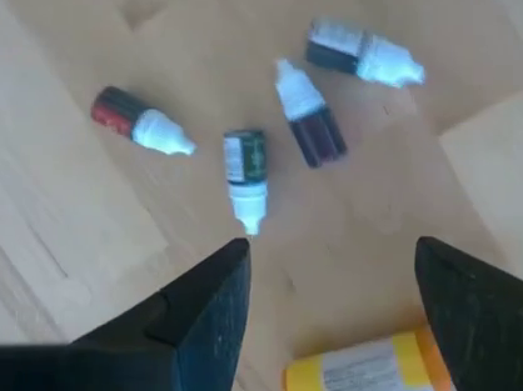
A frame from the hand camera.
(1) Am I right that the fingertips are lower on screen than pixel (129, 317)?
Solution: No
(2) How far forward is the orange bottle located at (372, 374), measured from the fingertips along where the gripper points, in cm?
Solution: About 4 cm
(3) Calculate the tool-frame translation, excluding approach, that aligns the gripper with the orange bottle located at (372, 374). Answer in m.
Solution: 0.02 m to the right, then 0.08 m down
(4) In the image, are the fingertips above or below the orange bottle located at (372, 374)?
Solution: Above
